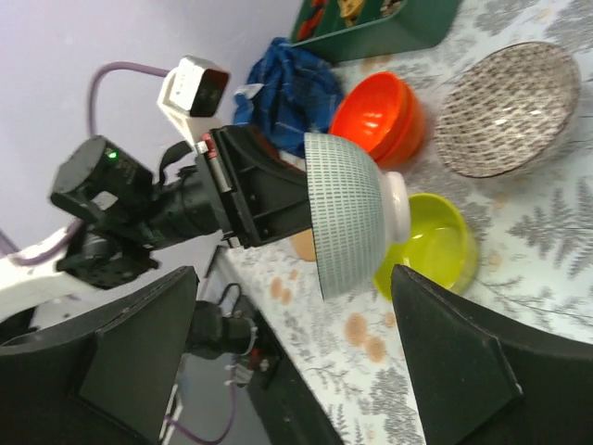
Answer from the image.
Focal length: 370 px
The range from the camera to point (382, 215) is 210 millimetres.
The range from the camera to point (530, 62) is 302 millimetres.
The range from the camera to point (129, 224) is 329 millimetres.
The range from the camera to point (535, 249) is 307 millimetres.
